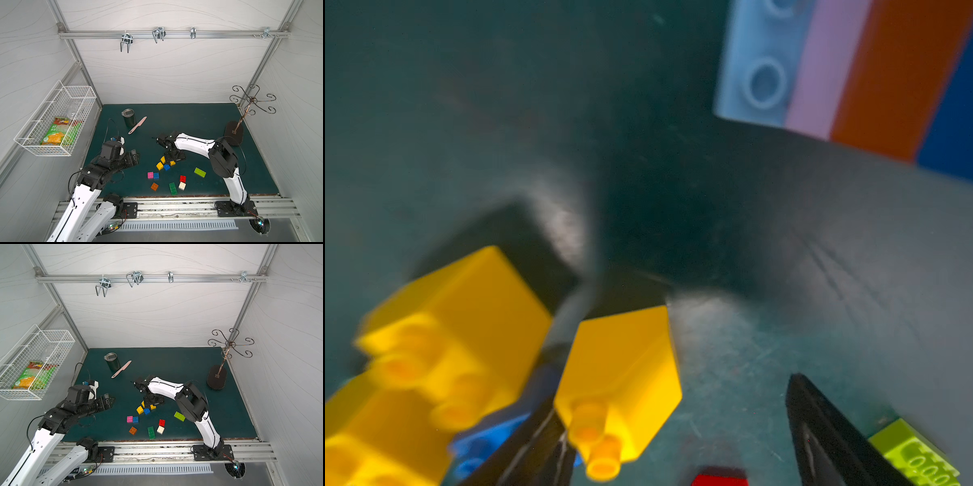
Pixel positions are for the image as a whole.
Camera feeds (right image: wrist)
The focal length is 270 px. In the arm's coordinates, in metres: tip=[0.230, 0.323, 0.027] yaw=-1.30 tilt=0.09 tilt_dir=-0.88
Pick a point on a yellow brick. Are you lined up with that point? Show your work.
Yellow brick: pixel (616, 379)
Going straight down, the gripper lands at: (675, 361)
Gap right in the image ≈ -0.017 m
Gap up in the image ≈ 0.026 m (measured parallel to the ground, though from here the point appears below the landing spot)
Image right, in the arm's axes = (cos(yaw), sin(yaw)) = (cos(-1.30), sin(-1.30)) = (0.267, -0.964)
Image up, in the arm's axes = (-sin(yaw), cos(yaw)) = (0.964, 0.267)
Move = gap right * image right + gap up * image up = -0.017 * (0.267, -0.964) + 0.026 * (0.964, 0.267) = (0.021, 0.023) m
Goal = tip + move = (0.230, 0.323) + (0.021, 0.023) = (0.251, 0.346) m
Length of the move = sqrt(0.021^2 + 0.023^2) = 0.031 m
Lined up (within 0.02 m)? 0.031 >= 0.02, so no
